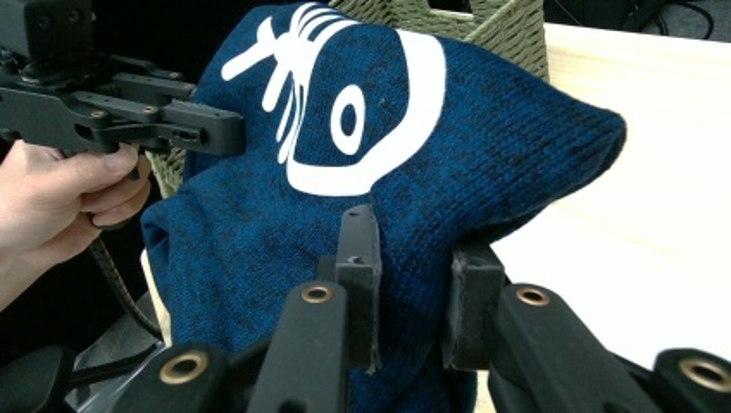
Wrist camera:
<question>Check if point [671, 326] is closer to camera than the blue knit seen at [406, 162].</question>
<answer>No</answer>
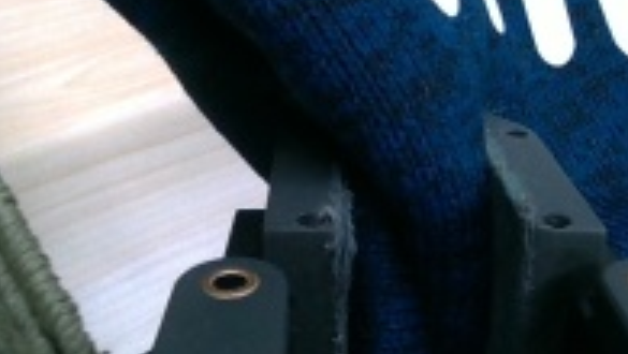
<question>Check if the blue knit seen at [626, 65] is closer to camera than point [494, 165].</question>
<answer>No</answer>
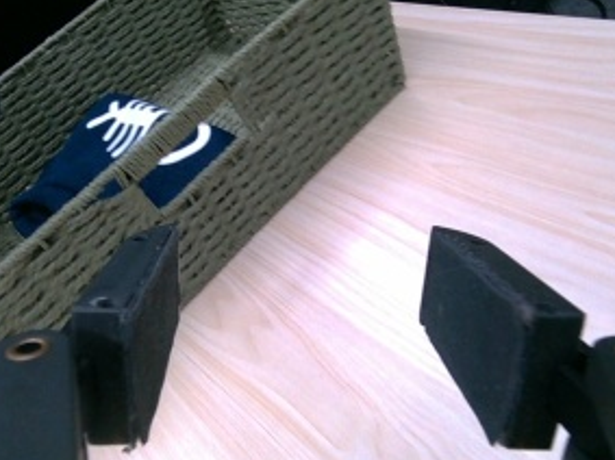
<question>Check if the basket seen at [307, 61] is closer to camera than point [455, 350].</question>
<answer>No</answer>
